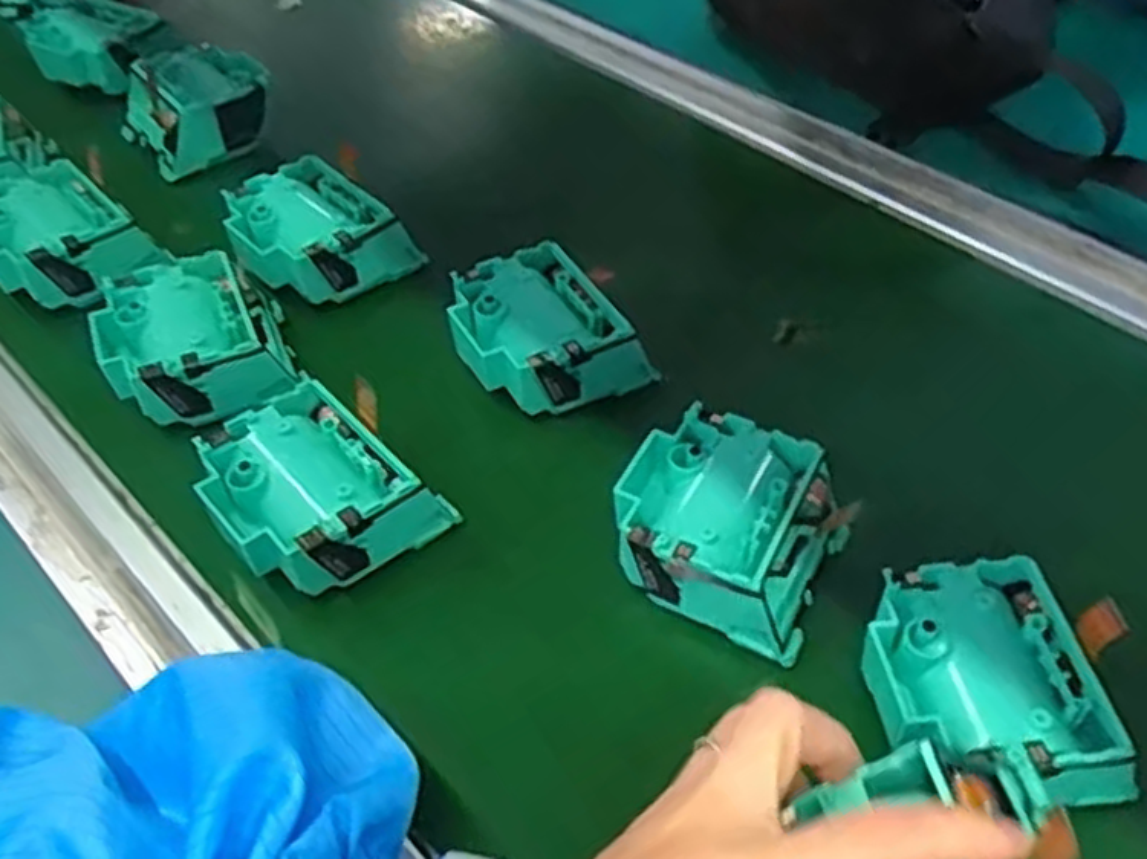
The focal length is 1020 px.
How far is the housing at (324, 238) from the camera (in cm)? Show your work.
Endpoints: (240, 262), (384, 204)
Real size ≈ 7.9 cm
Size in pixels = √((384 - 240)² + (262 - 204)²) = 155 px
Distance from the camera = focal length × real size / size in pixels = 1020 × 7.9 / 155 = 52.0 cm
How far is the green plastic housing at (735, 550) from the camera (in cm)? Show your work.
Endpoints: (628, 463), (840, 552)
Real size ≈ 8.7 cm
Size in pixels = √((840 - 628)² + (552 - 463)²) = 230 px
Distance from the camera = focal length × real size / size in pixels = 1020 × 8.7 / 230 = 38.6 cm
